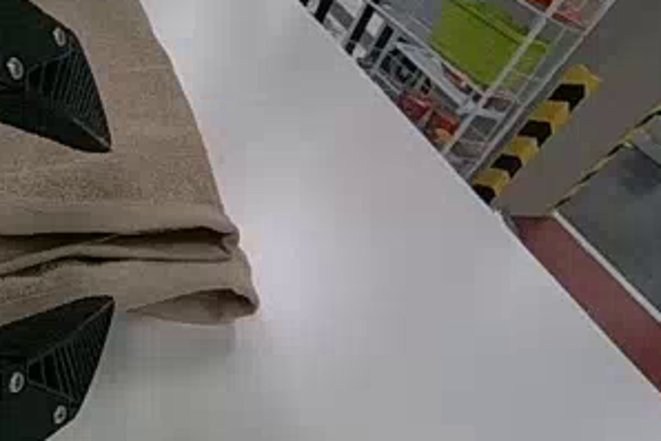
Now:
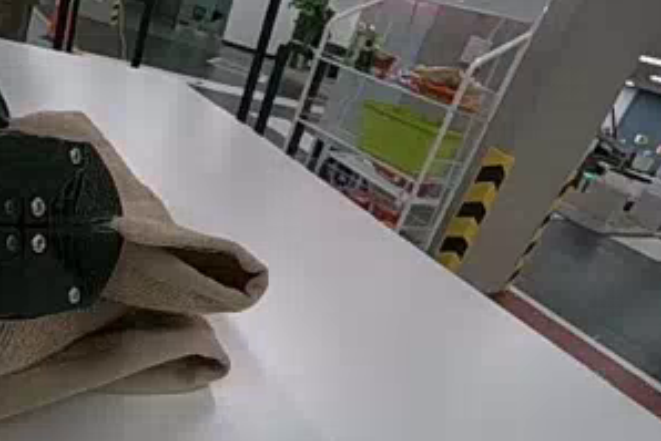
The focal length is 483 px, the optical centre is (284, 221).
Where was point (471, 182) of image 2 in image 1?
[543, 100]
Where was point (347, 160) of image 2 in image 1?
[413, 55]
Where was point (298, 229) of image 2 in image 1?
[352, 157]
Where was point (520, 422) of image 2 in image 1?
[539, 406]
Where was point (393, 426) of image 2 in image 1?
[414, 399]
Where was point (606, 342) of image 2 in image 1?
[638, 284]
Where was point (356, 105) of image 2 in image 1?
out of view
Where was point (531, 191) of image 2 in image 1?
[607, 118]
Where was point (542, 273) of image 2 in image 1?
[592, 204]
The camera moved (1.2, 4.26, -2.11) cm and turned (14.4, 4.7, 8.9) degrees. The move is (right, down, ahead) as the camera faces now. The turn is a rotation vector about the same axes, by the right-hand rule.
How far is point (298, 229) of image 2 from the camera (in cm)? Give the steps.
Match in image 1: (352, 157)
Lens distortion: small
With the camera's turn undone = (352, 157) rotated by (-14.4, -4.7, -8.9) degrees = (311, 272)
Disparity in y = 272 − 229 = 43 px
Pixels from centre = 272 − 221 = 51 px
Depth = (focal length × move down − pixels from centre × move ahead) / disparity = (483 × 4.26 − 51 × (-2.11)) / 43 = (2057.58 − (-107.61)) / 43 = 2165.19 / 43 = 50.4 cm
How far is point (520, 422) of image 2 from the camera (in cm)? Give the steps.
Match in image 1: (539, 406)
Lens distortion: small
With the camera's turn undone = (539, 406) rotated by (-14.4, -4.7, -8.9) degrees = (556, 505)
Disparity in y = 505 − 422 = 83 px
Pixels from centre = 505 − 221 = 284 px
Depth = (focal length × move down − pixels from centre × move ahead) / disparity = (483 × 4.26 − 284 × (-2.11)) / 83 = (2057.58 − (-599.24)) / 83 = 2656.82 / 83 = 32.0 cm
